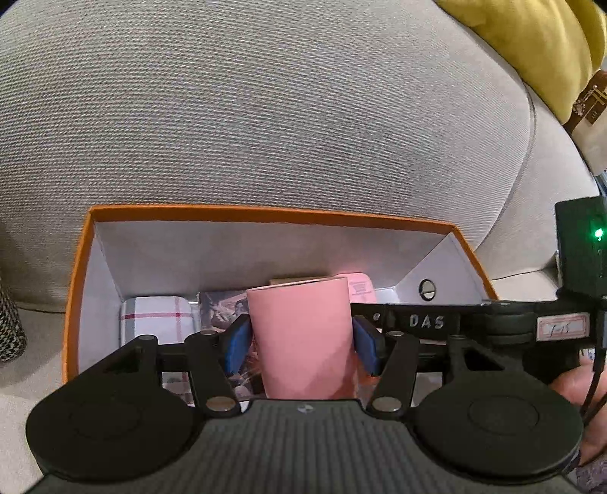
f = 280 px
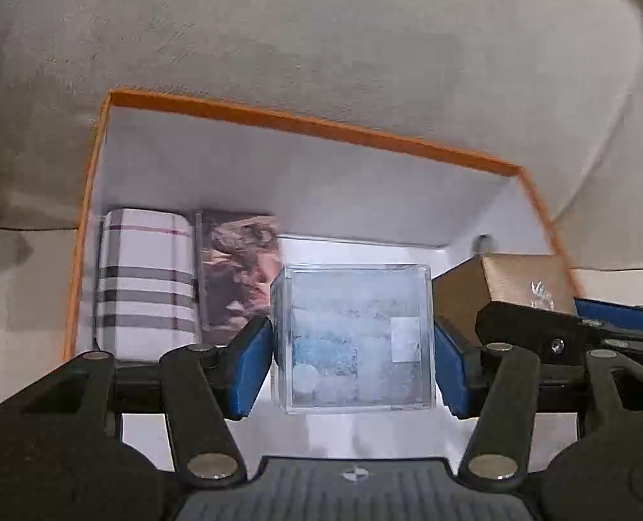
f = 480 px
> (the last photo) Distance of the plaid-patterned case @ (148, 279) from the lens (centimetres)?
Approximately 26.3 centimeters.
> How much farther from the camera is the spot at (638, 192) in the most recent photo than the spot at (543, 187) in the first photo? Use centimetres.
13.0 centimeters.
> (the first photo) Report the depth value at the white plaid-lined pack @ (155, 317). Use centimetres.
Approximately 17.9 centimeters.
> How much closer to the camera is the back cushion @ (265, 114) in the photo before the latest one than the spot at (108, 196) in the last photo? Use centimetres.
13.7 centimeters.
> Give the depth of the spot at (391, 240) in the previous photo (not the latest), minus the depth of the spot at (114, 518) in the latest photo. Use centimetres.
17.8 centimeters.
